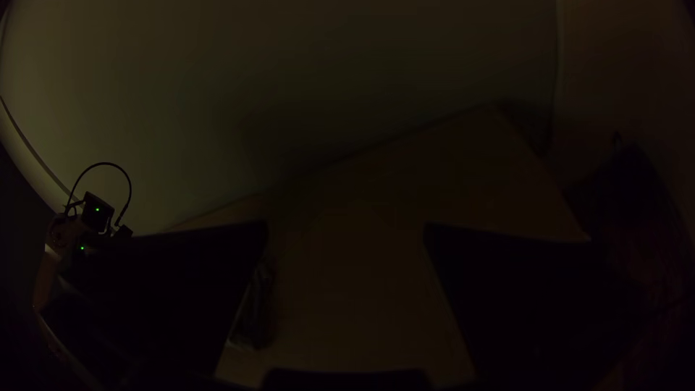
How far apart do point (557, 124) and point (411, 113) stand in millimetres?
500

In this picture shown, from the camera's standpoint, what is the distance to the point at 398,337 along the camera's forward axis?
27.4cm

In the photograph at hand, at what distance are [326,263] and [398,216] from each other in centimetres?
14.7

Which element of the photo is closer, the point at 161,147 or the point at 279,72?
the point at 279,72

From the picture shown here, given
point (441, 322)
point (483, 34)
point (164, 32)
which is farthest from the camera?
point (483, 34)

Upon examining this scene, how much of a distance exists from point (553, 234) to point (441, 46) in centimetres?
38.4

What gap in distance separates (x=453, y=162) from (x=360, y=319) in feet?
1.008

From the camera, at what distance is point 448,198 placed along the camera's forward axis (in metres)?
0.381

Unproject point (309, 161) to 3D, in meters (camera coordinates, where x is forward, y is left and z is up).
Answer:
(0.587, 0.087, 0.010)

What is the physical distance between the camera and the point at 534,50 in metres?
0.412

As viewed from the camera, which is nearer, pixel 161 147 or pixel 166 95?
pixel 166 95

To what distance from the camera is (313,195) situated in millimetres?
521

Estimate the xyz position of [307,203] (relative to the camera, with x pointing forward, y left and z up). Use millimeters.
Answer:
(515, 82, -80)

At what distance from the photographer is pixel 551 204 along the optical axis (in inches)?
11.11

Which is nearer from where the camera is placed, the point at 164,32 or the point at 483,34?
the point at 164,32

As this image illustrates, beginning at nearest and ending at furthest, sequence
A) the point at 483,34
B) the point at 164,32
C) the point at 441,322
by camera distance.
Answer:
the point at 441,322, the point at 164,32, the point at 483,34

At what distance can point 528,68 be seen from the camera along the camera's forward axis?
0.447m

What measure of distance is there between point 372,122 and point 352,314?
1.237ft

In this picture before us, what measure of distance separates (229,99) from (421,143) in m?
0.399

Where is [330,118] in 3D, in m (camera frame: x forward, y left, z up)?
(0.510, 0.033, 0.097)

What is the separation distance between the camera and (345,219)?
0.445 metres

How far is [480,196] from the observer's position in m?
0.355

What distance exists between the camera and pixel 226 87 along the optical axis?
17.01 inches
